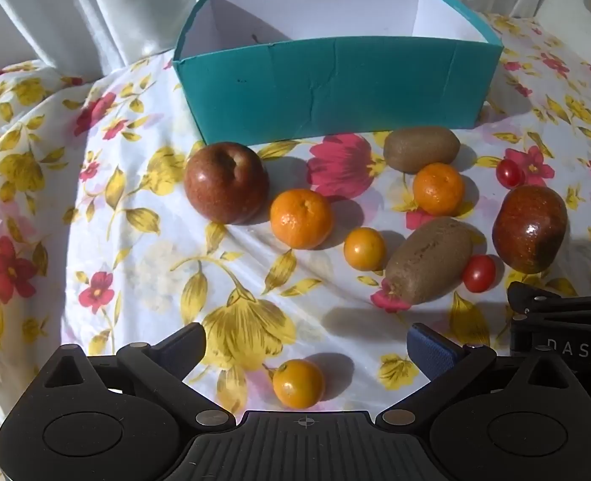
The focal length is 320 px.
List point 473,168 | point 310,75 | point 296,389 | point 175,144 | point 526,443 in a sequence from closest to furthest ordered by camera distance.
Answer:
1. point 526,443
2. point 296,389
3. point 310,75
4. point 473,168
5. point 175,144

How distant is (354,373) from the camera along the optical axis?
0.20 metres

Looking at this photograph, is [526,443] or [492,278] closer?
[526,443]

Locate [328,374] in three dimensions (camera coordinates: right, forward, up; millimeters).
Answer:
(22, 198, -89)

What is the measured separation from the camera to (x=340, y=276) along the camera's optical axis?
0.23 meters

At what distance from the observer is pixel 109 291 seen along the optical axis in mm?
241

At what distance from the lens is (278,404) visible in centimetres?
19.2

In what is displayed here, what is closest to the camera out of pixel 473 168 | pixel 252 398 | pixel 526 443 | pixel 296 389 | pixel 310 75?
pixel 526 443

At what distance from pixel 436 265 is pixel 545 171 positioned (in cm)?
20.9

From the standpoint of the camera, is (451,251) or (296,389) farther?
(451,251)

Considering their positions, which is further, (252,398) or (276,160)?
(276,160)

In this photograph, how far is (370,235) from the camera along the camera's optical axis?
0.21 meters

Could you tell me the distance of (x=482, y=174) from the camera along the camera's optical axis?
0.26 meters

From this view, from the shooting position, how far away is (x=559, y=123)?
11.44 inches

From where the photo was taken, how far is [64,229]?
279 mm

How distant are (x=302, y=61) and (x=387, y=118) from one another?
102 millimetres

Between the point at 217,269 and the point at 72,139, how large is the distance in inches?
12.65

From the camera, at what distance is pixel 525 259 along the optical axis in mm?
183

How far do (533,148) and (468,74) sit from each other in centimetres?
13.4

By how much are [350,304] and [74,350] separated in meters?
0.18

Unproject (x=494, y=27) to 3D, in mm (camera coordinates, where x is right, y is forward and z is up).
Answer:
(373, 409, 409)

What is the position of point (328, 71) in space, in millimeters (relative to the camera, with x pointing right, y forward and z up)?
(25, 221, 132)
